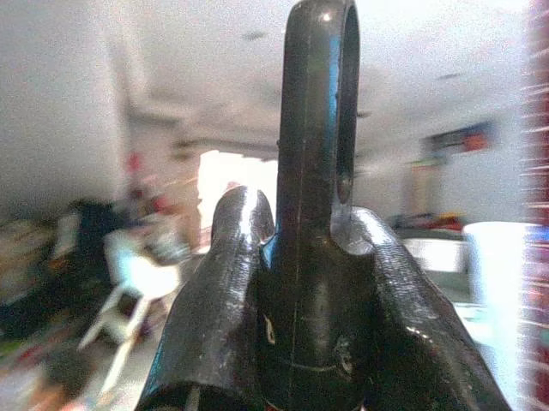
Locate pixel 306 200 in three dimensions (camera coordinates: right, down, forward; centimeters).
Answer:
(0.5, -0.1, 5.9)

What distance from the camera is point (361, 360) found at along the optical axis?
60mm

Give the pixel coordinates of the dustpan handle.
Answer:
(319,102)

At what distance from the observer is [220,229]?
7.8 centimetres

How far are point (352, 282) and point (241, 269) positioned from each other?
0.79 inches

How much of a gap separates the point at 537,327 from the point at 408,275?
1.633 ft

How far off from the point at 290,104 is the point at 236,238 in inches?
1.12

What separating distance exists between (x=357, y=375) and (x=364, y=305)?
12 mm

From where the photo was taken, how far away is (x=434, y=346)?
5.2cm

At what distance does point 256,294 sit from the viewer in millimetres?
63

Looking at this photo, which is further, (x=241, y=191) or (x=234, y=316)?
(x=241, y=191)

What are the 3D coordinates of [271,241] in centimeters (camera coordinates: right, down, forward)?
(-0.1, 0.7, 6.4)

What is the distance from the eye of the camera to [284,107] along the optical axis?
0.06 metres

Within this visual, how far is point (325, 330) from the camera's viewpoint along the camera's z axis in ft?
0.19

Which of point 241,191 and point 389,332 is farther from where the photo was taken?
point 241,191

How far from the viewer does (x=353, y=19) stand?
0.07 metres

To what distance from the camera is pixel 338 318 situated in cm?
5.9
